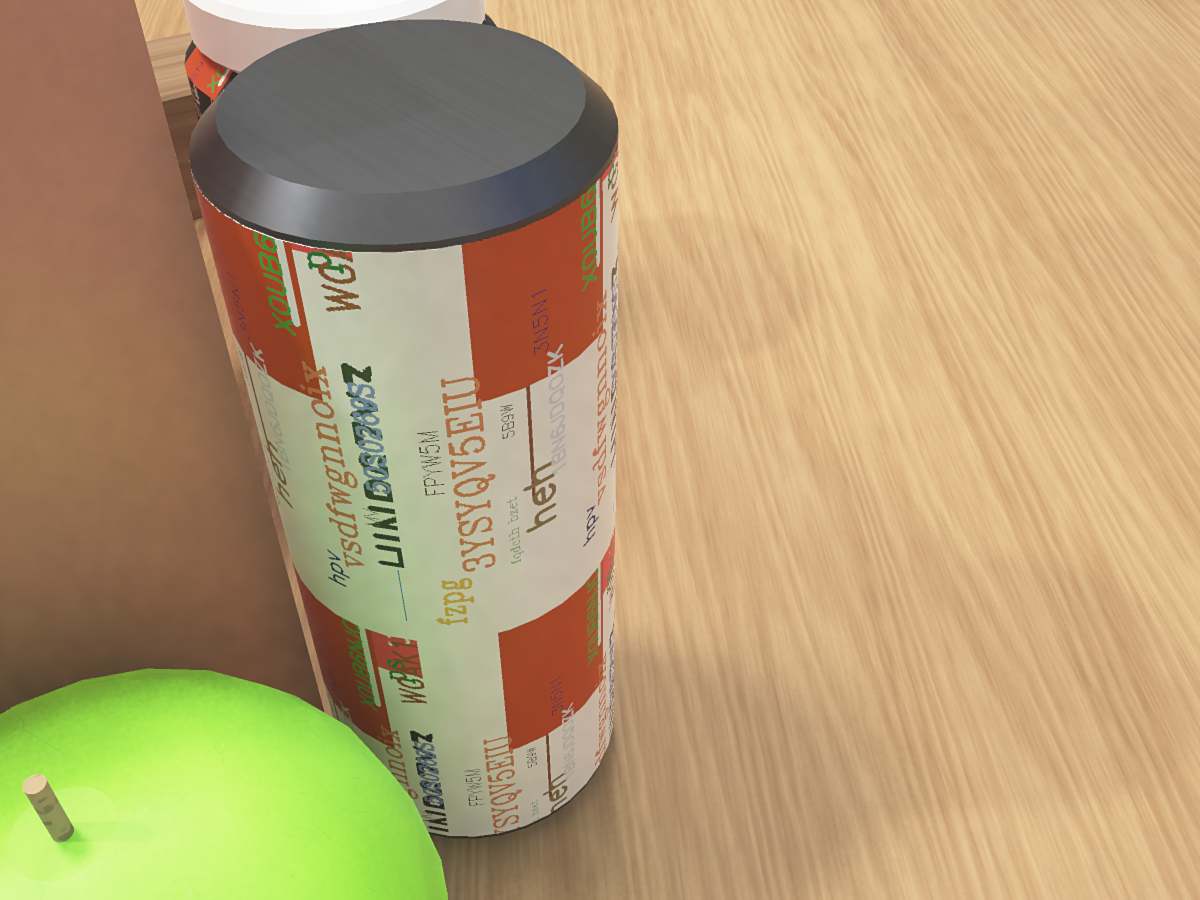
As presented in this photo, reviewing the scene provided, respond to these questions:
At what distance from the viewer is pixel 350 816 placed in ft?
0.507

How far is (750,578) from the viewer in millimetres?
269

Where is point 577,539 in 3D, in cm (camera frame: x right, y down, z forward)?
(-0.3, 1.3, 18.0)

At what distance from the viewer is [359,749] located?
6.72 inches

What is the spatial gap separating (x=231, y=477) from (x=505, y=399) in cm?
5.3

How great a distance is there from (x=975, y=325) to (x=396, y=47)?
0.722ft

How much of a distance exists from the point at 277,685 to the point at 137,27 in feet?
0.388

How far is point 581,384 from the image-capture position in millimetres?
161

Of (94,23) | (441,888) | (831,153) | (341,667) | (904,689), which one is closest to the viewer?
(94,23)

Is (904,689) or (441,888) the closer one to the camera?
(441,888)

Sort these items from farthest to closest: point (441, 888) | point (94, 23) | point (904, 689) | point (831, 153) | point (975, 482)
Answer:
point (831, 153) > point (975, 482) > point (904, 689) > point (441, 888) > point (94, 23)

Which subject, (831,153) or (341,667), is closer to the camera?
(341,667)

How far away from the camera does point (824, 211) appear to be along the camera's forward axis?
1.243 ft

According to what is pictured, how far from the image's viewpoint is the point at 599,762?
0.228m

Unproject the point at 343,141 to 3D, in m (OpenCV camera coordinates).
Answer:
(-0.030, -0.036, 0.142)

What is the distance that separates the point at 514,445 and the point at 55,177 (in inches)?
2.47

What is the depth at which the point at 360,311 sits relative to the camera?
0.139 meters

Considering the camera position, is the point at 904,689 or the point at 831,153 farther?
the point at 831,153

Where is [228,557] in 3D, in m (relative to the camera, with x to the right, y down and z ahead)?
(-0.058, 0.017, 0.191)

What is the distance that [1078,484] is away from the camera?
29.0cm

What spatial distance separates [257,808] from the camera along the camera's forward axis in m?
0.147

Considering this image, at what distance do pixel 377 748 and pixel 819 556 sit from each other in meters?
0.113

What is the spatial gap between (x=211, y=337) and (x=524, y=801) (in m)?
0.099
